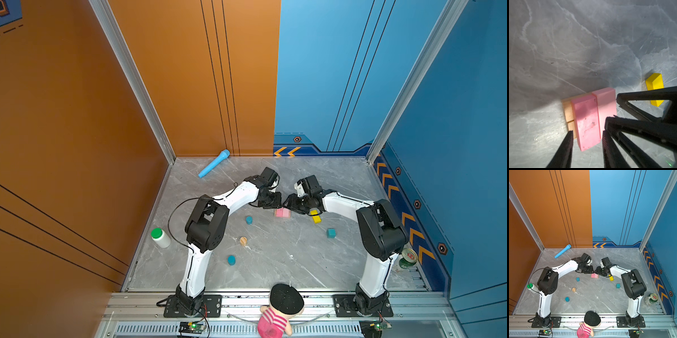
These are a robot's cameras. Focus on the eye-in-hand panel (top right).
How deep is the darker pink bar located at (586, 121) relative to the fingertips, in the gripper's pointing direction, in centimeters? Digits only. 2.1
